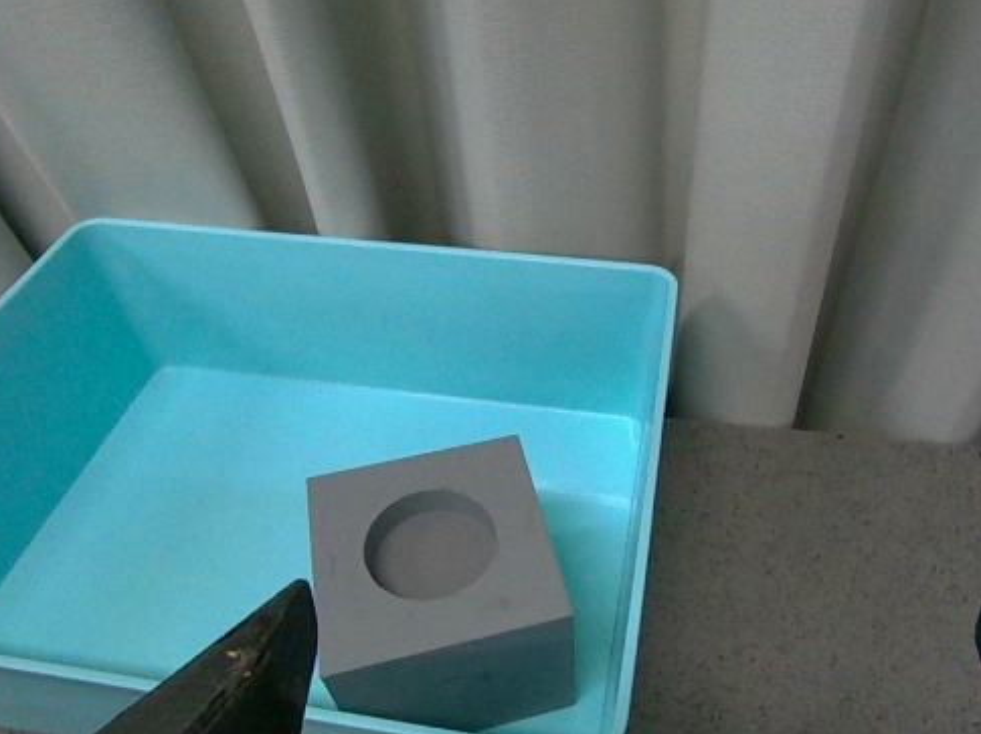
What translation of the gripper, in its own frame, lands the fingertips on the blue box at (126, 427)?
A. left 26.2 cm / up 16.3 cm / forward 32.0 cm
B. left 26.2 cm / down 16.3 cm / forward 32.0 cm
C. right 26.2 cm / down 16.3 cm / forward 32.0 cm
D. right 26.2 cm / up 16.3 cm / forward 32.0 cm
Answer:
B
